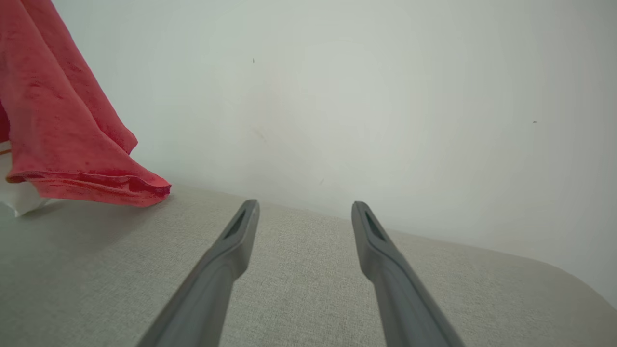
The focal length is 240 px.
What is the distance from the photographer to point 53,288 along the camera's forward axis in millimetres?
205

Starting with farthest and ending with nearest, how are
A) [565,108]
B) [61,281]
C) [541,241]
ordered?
[541,241], [565,108], [61,281]

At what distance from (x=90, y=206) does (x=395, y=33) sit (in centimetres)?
55.7

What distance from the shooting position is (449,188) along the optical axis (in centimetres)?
48.6

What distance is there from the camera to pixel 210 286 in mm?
66

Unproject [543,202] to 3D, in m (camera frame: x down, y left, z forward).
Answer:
(0.057, -0.472, 0.448)

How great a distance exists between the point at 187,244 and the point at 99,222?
0.423ft

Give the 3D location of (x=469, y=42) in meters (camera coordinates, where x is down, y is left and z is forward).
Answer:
(-0.222, -0.280, 0.391)

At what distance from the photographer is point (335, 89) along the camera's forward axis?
0.47 m

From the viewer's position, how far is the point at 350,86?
0.47m

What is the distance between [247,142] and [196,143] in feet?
0.47

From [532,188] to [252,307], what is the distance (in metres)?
0.55

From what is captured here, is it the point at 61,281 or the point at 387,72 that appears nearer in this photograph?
the point at 61,281

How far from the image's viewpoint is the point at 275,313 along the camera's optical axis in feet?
0.69

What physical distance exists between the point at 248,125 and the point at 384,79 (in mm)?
307

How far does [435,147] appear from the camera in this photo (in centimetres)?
46.4

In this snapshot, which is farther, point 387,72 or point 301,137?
point 301,137

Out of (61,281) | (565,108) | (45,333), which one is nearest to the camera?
(45,333)

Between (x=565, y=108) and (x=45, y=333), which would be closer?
(x=45, y=333)

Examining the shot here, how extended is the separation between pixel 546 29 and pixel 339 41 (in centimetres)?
33.8

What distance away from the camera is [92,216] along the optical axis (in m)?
0.31

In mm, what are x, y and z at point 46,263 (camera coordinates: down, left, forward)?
(91, 259, 228)

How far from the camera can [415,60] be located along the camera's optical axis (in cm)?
42.1
